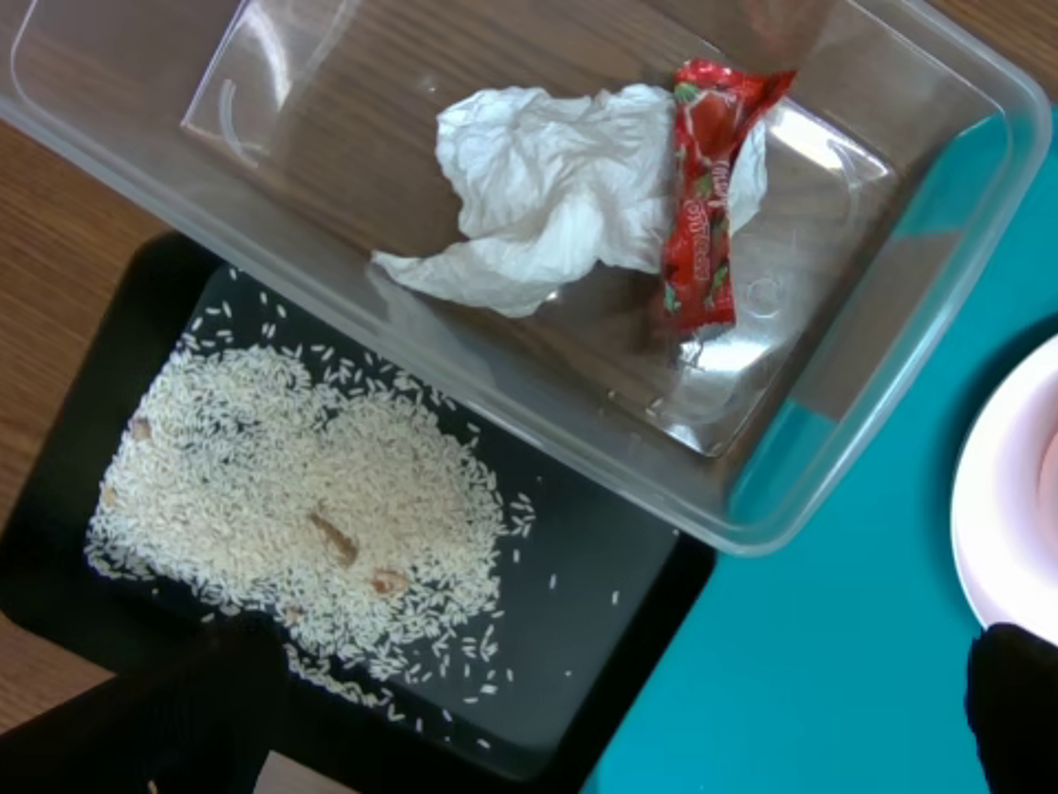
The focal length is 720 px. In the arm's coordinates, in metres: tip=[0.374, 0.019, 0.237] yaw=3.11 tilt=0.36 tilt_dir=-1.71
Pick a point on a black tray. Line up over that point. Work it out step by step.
Black tray: pixel (600, 543)
Where the gripper would land: (611, 451)
Gap right in the picture ≈ -0.004 m
Gap up in the picture ≈ -0.059 m
Picture right, in the arm's axes = (cos(yaw), sin(yaw)) = (cos(3.11), sin(3.11)) = (-1.000, 0.032)
Picture up, in the arm's axes = (-sin(yaw), cos(yaw)) = (-0.032, -1.000)
Move = gap right × picture right + gap up × picture up = -0.004 × (-1.000, 0.032) + (-0.059) × (-0.032, -1.000) = (0.006, 0.059) m
Goal = tip + move = (0.374, 0.019) + (0.006, 0.059) = (0.380, 0.078) m
Distance to move = √(0.006² + 0.059²) = 0.059 m
Lined up already (within 0.02 m)? 0.059 ≥ 0.02, so no
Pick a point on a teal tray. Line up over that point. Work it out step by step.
Teal tray: pixel (801, 695)
Where the gripper would land: (611, 451)
Gap right in the picture ≈ 0.095 m
Gap up in the picture ≈ -0.138 m
Picture right, in the arm's axes = (cos(yaw), sin(yaw)) = (cos(3.11), sin(3.11)) = (-1.000, 0.032)
Picture up, in the arm's axes = (-sin(yaw), cos(yaw)) = (-0.032, -1.000)
Move = gap right × picture right + gap up × picture up = 0.095 × (-1.000, 0.032) + (-0.138) × (-0.032, -1.000) = (-0.091, 0.141) m
Goal = tip + move = (0.374, 0.019) + (-0.091, 0.141) = (0.283, 0.160) m
Distance to move = √((-0.091)² + 0.141²) = 0.168 m
Lined up already (within 0.02 m)? 0.168 ≥ 0.02, so no
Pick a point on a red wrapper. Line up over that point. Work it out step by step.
Red wrapper: pixel (724, 95)
Where the gripper would land: (611, 451)
Gap right in the picture ≈ 0.048 m
Gap up in the picture ≈ 0.140 m
Picture right, in the arm's axes = (cos(yaw), sin(yaw)) = (cos(3.11), sin(3.11)) = (-1.000, 0.032)
Picture up, in the arm's axes = (-sin(yaw), cos(yaw)) = (-0.032, -1.000)
Move = gap right × picture right + gap up × picture up = 0.048 × (-1.000, 0.032) + 0.140 × (-0.032, -1.000) = (-0.052, -0.138) m
Goal = tip + move = (0.374, 0.019) + (-0.052, -0.138) = (0.322, -0.119) m
Distance to move = √((-0.052)² + (-0.138)²) = 0.147 m
Lined up already (within 0.02 m)? 0.147 ≥ 0.02, so no
